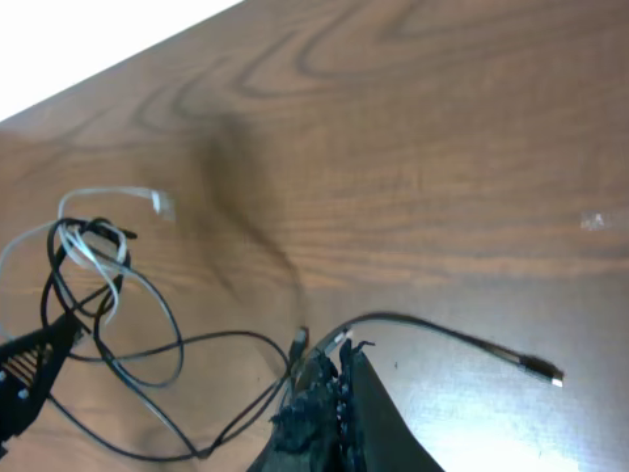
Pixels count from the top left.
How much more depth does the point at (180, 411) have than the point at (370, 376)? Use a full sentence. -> Seen from the camera, the point at (180, 411) lies further off than the point at (370, 376) by about 19.3 inches.
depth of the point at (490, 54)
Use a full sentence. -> The estimated depth of the point at (490, 54) from the camera is 14.2 inches.
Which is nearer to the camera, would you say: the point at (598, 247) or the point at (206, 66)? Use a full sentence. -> Measured from the camera, the closer of the point at (598, 247) and the point at (206, 66) is the point at (598, 247).
